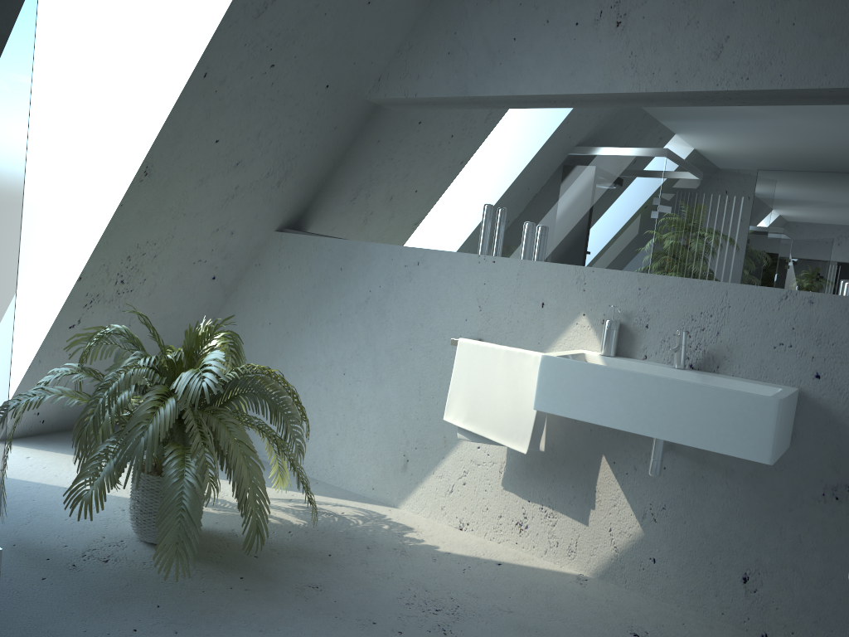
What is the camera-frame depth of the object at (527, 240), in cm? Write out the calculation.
Edges: (530, 221), (525, 259)
Physical size across the line of sight ≈ 16.4 cm
Apparent size = √((530 − 525)² + (259 − 221)²) = 38 px
Focal length ≈ 740 px
Depth = focal length × physical size ÷ apparent size = 740 × 16.4 ÷ 38 = 319.4 cm
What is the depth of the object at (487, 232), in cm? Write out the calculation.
Edges: (490, 203), (484, 255)
Physical size across the line of sight ≈ 23.0 cm
Apparent size = √((490 − 484)² + (255 − 203)²) = 52 px
Depth = focal length × physical size ÷ apparent size = 740 × 23.0 ÷ 52 = 327.3 cm
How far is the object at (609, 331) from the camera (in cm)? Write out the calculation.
Edges: (614, 305), (607, 356)
Physical size across the line of sight ≈ 19.9 cm
Apparent size = √((614 − 607)² + (356 − 305)²) = 51 px
Depth = focal length × physical size ÷ apparent size = 740 × 19.9 ÷ 51 = 288.7 cm
